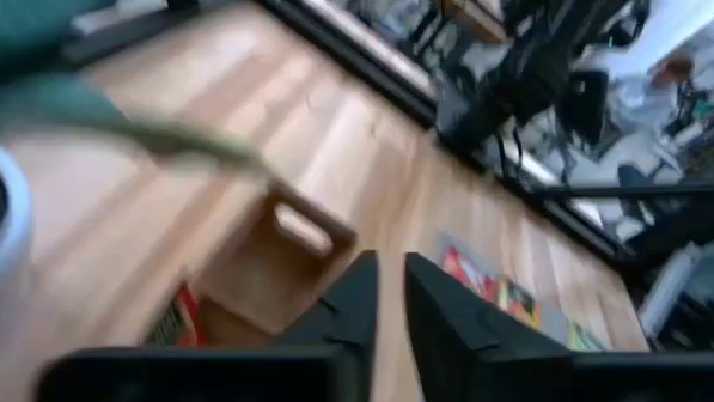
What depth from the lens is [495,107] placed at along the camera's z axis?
1.743 ft

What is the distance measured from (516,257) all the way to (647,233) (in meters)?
0.322

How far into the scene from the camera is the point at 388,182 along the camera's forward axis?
0.439 metres

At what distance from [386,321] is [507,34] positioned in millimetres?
1530

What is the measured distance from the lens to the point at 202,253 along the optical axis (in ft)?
0.874

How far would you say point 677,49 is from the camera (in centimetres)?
289.7

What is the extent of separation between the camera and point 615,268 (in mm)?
648

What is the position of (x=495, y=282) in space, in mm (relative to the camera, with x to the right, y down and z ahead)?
(156, 92, 431)

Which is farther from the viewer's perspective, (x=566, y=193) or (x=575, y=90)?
(x=575, y=90)

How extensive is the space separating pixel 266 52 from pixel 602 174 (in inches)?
141.55

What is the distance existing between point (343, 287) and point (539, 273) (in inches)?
19.43

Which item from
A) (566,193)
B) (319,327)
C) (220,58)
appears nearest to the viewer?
(319,327)

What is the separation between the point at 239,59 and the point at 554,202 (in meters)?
0.515

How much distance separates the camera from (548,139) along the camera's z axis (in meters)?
3.431

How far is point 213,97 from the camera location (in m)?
0.368

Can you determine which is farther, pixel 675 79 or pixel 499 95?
pixel 675 79

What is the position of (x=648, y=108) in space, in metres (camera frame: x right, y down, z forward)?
(2.329, -0.740, 3.029)

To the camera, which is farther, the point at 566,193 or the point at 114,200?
the point at 566,193

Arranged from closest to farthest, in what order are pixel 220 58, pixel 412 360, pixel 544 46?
pixel 412 360 → pixel 220 58 → pixel 544 46

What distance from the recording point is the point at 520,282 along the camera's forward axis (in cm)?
46.2

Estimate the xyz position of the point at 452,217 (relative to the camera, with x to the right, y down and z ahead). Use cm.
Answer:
(11.6, 2.0, 46.7)

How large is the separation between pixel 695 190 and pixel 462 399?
66.3 centimetres

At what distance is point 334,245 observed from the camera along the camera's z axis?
0.264 meters
